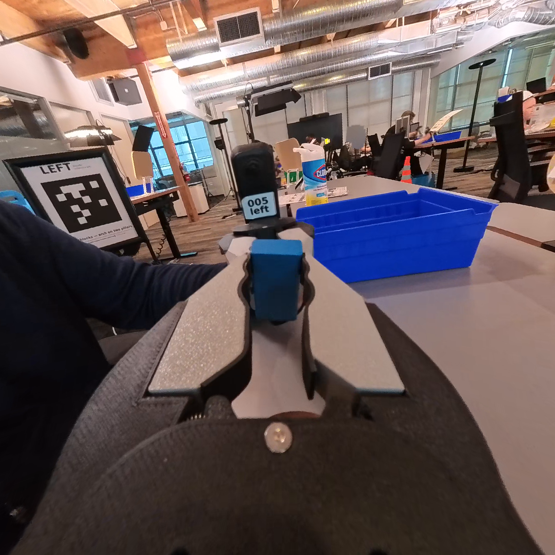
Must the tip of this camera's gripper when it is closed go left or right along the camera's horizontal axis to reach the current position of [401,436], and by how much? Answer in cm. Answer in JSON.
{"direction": "right", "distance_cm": 2.7}

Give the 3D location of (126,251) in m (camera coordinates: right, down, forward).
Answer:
(-1.724, -0.299, 2.663)

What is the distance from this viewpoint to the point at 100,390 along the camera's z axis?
0.203 feet

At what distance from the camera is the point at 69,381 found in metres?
0.30

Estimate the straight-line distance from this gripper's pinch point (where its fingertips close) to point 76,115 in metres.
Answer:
6.00

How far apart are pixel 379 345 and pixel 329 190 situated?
1388 mm

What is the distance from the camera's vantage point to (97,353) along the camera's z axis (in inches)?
13.90

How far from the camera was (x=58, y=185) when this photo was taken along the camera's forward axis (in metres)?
0.69

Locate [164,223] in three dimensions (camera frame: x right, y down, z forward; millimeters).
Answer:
(-1409, -666, 2891)

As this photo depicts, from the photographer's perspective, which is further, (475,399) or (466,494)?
(475,399)

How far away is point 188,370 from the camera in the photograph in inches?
2.66

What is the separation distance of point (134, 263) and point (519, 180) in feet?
5.41

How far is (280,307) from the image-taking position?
0.509ft

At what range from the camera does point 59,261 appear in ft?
1.07

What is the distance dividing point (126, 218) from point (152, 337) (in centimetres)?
90.0

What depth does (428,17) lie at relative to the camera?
15.219 ft

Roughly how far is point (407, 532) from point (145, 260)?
360.8cm

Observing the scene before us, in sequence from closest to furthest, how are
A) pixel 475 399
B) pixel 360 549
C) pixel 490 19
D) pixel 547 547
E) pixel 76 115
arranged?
pixel 360 549
pixel 547 547
pixel 475 399
pixel 76 115
pixel 490 19

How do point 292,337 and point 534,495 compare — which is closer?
point 534,495

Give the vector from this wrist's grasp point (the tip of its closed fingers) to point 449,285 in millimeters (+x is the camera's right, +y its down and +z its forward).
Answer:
(262, 27, 201)

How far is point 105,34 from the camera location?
3.72 metres

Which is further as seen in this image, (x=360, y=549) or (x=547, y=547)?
(x=547, y=547)

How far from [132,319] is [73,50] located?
569.8cm

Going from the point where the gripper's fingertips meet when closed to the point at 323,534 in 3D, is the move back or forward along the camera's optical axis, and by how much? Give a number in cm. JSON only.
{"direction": "back", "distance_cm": 11.5}

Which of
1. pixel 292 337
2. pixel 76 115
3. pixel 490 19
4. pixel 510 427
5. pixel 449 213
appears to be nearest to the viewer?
pixel 510 427

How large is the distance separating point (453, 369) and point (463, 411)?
223 mm

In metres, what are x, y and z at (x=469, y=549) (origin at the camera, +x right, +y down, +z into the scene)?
(0.030, 0.043, 0.037)
